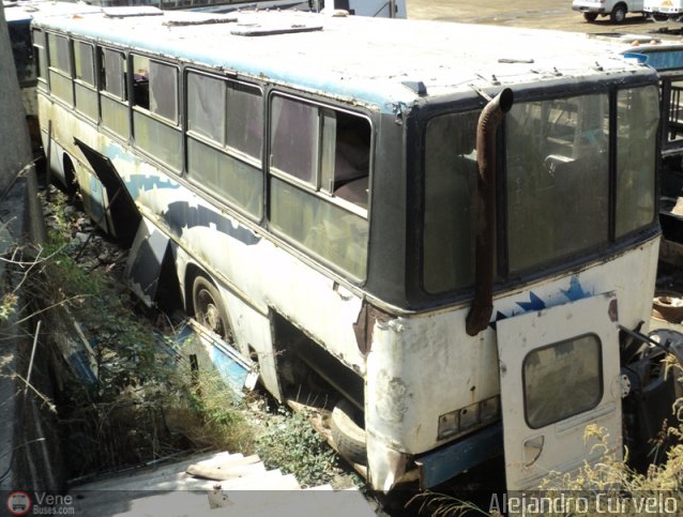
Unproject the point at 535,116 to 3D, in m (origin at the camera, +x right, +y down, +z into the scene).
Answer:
(0.99, -0.73, 3.88)

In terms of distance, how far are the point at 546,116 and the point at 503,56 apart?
0.65 meters

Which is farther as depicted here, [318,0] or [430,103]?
[318,0]

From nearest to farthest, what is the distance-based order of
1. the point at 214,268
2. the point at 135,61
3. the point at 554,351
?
1. the point at 554,351
2. the point at 214,268
3. the point at 135,61

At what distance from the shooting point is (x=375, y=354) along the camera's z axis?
3881 millimetres

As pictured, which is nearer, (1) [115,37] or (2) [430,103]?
(2) [430,103]

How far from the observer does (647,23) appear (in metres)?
26.3

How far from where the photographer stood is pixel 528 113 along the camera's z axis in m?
3.85

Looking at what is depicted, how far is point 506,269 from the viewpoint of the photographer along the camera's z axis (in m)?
3.94

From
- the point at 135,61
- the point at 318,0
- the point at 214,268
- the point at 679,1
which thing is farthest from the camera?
the point at 679,1

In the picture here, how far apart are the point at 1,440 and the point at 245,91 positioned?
2741mm

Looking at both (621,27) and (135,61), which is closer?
(135,61)

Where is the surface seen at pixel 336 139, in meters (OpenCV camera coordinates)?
(-0.03, -0.66, 4.19)

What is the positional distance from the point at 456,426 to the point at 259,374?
5.81 ft

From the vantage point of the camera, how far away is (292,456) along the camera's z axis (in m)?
4.83

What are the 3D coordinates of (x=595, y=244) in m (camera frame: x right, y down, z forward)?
(1.44, -0.08, 4.31)

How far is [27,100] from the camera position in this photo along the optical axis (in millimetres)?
10866

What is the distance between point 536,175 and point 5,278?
2.90 m

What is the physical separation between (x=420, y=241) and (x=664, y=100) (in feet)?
14.4

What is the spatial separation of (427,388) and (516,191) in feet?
3.64

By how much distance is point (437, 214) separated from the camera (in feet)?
12.1

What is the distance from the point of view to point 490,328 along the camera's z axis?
3.93 m

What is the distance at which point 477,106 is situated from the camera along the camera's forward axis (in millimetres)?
3662
